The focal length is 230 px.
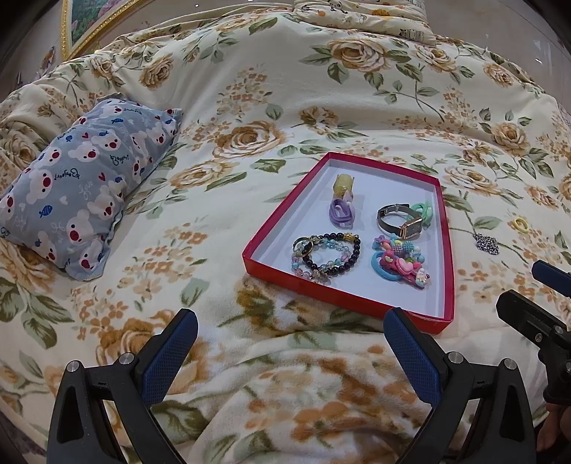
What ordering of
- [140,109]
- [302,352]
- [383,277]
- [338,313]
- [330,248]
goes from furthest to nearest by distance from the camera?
1. [140,109]
2. [330,248]
3. [383,277]
4. [338,313]
5. [302,352]

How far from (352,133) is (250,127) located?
0.270 metres

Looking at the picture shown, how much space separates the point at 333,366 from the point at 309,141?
19.99 inches

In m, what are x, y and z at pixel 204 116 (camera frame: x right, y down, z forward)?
(-0.231, -0.331, 0.561)

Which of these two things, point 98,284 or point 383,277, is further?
point 98,284

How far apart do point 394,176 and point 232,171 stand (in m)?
0.337

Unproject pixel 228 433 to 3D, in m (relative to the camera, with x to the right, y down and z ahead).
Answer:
(-0.047, 0.157, 0.121)

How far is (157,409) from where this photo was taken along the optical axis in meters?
0.149

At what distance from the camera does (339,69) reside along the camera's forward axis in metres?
0.489

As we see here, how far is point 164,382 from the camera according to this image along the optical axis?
0.208 ft

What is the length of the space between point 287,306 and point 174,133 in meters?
0.630

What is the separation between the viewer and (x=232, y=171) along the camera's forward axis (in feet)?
1.601

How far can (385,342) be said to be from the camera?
167 mm

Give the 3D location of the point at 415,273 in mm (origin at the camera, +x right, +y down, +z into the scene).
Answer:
(141, 43, 216)

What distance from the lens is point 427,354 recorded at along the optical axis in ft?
0.201

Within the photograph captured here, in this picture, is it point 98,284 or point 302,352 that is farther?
point 98,284

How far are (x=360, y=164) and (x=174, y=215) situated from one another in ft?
1.177

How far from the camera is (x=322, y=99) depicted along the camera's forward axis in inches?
20.65

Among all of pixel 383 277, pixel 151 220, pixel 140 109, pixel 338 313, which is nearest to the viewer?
pixel 338 313

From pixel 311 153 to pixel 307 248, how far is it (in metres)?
0.319

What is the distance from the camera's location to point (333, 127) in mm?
559

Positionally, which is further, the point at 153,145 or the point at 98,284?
the point at 153,145

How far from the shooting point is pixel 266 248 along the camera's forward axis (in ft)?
0.877
